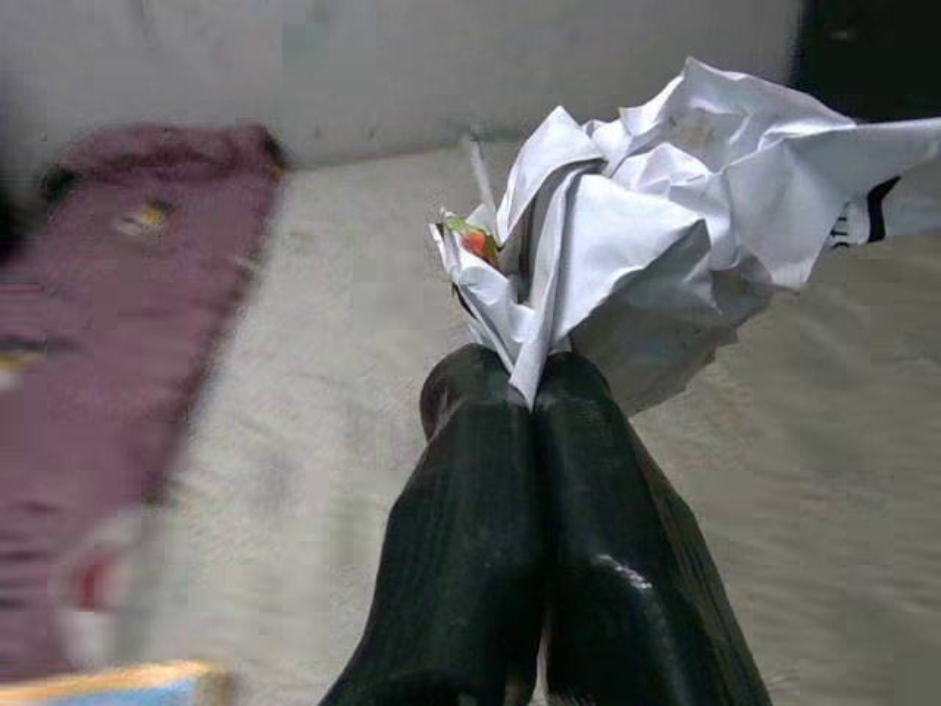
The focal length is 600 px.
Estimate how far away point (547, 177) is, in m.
0.108
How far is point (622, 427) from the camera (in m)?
0.072
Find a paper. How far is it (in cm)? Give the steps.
Position in the image: (649, 228)
Edge pixels: (475, 339), (835, 113)
Apparent span = sqrt((835 - 475)^2 + (339 - 113)^2) = 425 px
True span ≈ 7.0 cm
Depth = focal length * true span / apparent span = 600 * 7.0 / 425 = 9.9 cm
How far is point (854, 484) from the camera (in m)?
0.504
